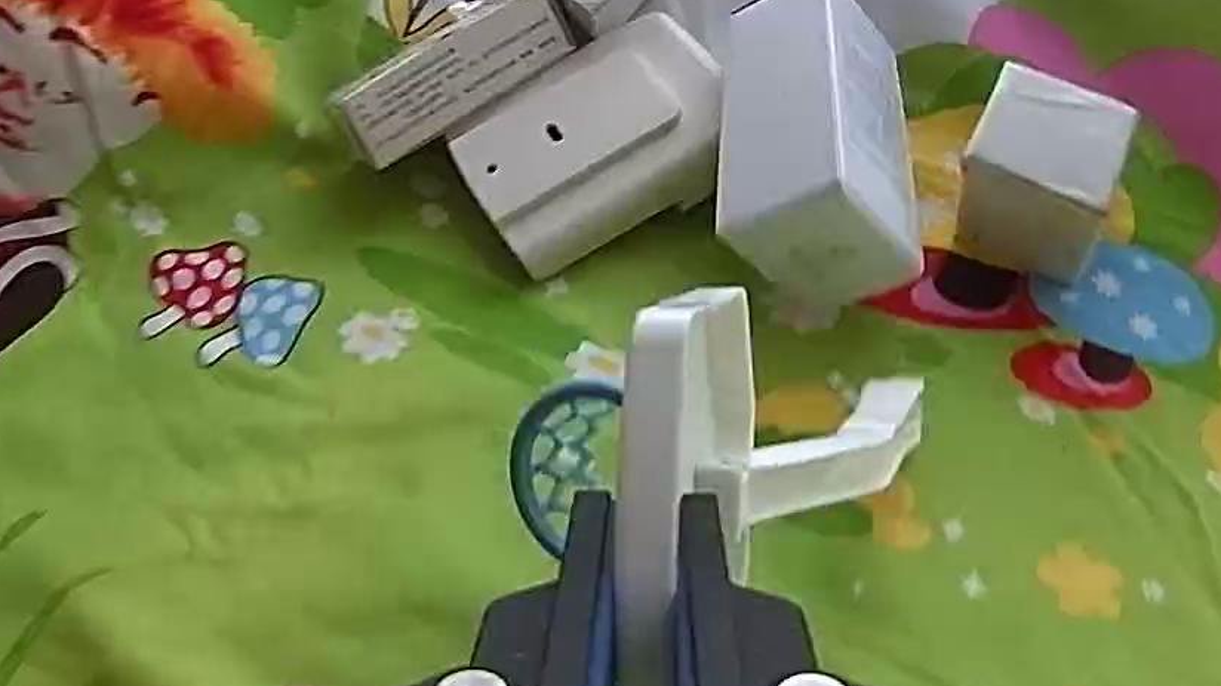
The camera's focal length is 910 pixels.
If the frame stays fixed, which way must the picture move to put the tall box @ 815,137 in the centre, right or left?

left

If the tall box @ 815,137 were shoved to the left across the picture, would it head toward the edge or the middle?

the middle

